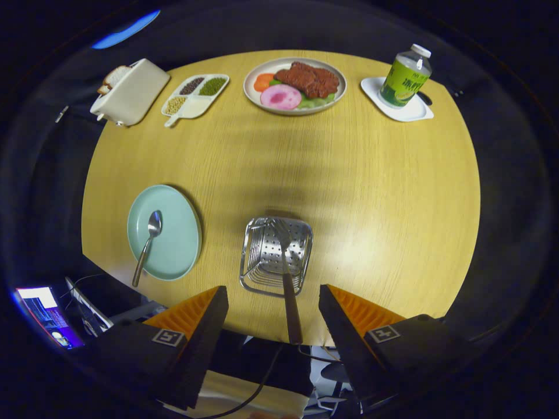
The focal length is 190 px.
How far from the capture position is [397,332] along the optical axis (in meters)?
0.059

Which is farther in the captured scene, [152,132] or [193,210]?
[152,132]

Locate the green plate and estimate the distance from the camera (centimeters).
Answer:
(163, 232), 33.6 centimeters

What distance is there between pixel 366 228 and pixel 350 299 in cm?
19.0

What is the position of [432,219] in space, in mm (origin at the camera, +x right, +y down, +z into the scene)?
(270, 15, 257)

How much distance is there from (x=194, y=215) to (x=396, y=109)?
1.476ft

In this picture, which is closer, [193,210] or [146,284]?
[193,210]

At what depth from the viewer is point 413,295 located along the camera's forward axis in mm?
251

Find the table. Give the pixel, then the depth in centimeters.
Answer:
(362, 174), 28.4 centimeters

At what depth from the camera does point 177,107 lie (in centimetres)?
34.2

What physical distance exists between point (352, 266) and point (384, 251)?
5.9 centimetres

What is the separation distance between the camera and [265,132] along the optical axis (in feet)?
1.041

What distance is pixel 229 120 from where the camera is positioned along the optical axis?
0.332 metres

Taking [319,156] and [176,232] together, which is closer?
[319,156]

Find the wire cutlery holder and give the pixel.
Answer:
(276, 256)

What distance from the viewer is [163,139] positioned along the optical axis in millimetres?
356

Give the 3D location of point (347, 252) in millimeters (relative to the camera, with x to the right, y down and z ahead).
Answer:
(107, 76, 278)

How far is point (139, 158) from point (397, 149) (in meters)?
0.564

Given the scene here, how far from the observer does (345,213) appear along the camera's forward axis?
284 mm

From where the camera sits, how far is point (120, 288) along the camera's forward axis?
39.75 inches
